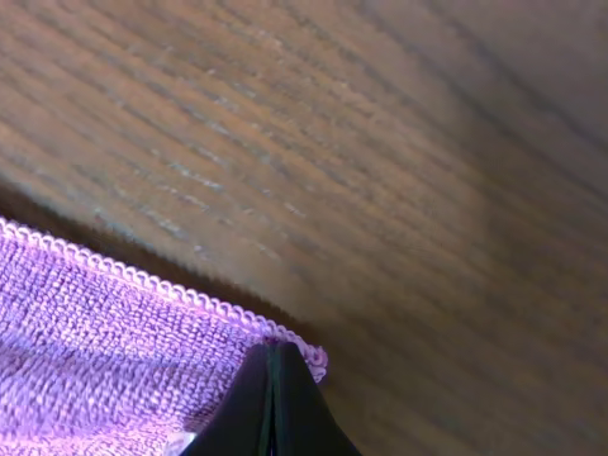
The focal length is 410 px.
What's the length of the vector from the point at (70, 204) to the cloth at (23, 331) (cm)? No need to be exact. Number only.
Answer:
3
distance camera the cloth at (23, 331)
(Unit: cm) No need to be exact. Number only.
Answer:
9
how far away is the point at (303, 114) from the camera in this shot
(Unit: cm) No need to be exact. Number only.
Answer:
11
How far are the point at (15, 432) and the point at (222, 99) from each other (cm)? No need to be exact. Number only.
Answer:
9
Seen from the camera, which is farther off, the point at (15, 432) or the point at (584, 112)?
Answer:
point at (584, 112)
